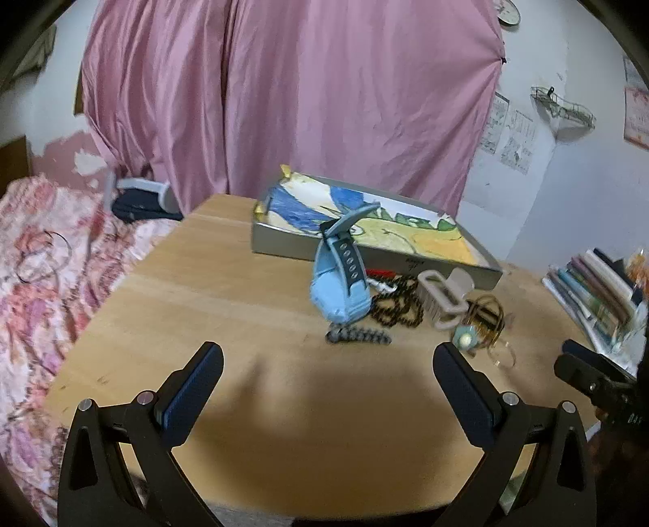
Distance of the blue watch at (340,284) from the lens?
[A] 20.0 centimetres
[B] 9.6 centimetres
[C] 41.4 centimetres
[A]
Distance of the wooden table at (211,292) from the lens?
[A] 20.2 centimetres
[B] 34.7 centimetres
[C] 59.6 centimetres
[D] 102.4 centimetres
[A]
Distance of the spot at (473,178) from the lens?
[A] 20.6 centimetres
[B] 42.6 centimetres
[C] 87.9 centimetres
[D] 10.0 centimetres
[C]
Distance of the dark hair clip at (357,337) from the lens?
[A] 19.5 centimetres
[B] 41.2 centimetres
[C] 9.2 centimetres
[A]
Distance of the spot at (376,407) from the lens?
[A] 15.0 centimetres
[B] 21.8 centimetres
[A]
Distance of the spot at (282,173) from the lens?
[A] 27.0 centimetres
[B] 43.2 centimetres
[B]
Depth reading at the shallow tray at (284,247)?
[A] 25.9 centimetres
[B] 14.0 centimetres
[A]
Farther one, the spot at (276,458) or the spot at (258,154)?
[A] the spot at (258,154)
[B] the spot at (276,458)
[A]
